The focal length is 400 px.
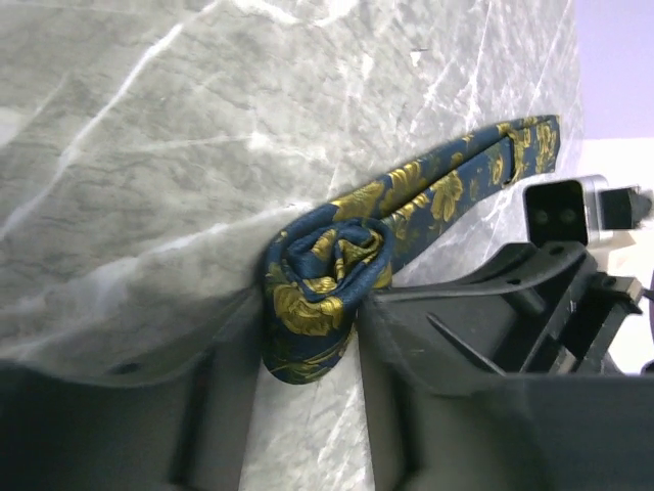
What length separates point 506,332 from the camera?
0.19 m

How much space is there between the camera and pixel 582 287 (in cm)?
19.3

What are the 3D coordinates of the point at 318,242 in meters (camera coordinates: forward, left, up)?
(0.149, 0.003, 0.002)

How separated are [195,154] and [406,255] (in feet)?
0.40

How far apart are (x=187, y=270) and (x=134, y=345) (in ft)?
0.09

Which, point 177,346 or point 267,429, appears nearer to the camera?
point 177,346

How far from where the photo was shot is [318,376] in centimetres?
14.4

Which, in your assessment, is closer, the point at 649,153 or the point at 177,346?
the point at 177,346

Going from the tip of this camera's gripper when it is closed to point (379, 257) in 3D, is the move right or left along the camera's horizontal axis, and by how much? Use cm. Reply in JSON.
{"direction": "right", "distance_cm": 2.6}

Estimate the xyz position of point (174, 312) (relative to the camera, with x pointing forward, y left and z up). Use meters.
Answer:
(0.126, 0.048, -0.020)

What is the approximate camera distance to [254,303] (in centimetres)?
12.6

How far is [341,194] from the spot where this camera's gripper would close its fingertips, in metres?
0.06

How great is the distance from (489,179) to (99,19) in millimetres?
255

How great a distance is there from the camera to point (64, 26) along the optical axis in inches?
3.61

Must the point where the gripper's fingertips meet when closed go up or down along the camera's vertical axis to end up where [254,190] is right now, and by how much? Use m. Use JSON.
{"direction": "up", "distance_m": 0.038}

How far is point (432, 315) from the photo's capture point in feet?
0.57

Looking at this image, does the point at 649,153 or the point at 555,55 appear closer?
the point at 555,55

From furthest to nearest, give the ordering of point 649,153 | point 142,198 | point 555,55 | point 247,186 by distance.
1. point 649,153
2. point 555,55
3. point 247,186
4. point 142,198

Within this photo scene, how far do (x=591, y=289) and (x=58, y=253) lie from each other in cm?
21.9

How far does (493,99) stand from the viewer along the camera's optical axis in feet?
1.04

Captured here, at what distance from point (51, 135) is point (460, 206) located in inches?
8.51

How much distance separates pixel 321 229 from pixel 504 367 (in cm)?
10.1

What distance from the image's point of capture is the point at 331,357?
5.48 inches

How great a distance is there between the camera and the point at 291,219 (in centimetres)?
16.1

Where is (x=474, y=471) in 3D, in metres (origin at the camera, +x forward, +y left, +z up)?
(0.037, -0.014, -0.021)

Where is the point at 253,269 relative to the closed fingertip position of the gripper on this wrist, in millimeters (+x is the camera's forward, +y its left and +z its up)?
(0, 21, 10)

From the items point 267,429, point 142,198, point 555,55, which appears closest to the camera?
point 142,198
